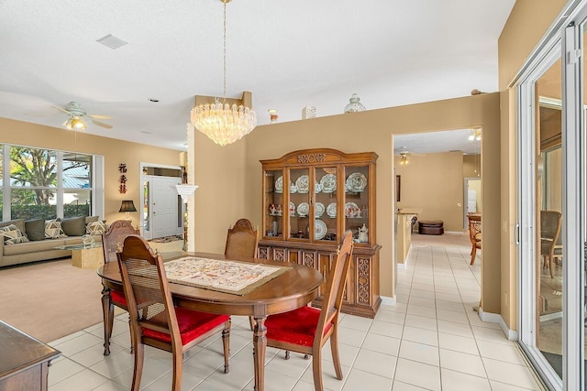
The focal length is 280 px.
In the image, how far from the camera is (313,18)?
99.4 inches

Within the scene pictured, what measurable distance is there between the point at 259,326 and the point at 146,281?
2.46 feet

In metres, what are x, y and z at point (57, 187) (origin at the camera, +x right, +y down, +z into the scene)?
(-5.41, -0.19, 6.37)

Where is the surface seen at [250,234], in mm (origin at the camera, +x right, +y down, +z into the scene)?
(-446, 413, 2910)

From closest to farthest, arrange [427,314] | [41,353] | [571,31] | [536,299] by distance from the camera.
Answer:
[41,353] → [571,31] → [536,299] → [427,314]

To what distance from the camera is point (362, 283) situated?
3.14 m

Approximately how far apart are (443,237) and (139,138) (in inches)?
366

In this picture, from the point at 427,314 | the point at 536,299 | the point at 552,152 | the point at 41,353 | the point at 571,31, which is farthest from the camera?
the point at 427,314

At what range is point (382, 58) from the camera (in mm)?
3225

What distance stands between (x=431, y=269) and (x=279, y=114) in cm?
406

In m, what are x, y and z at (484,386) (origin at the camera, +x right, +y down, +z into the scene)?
(1.35, 1.35, 1.96)

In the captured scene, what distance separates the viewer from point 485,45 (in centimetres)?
299

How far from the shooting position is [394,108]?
337 centimetres

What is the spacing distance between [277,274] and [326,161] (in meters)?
1.73

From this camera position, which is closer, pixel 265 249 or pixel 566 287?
pixel 566 287

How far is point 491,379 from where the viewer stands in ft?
6.68

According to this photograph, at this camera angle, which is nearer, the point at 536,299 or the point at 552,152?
the point at 552,152

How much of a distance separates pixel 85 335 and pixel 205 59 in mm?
3158

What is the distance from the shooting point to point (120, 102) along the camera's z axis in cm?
466

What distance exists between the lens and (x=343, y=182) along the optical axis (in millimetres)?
3338

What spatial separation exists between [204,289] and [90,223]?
5.81 meters

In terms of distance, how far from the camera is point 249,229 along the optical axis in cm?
294

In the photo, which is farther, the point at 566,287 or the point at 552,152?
the point at 552,152
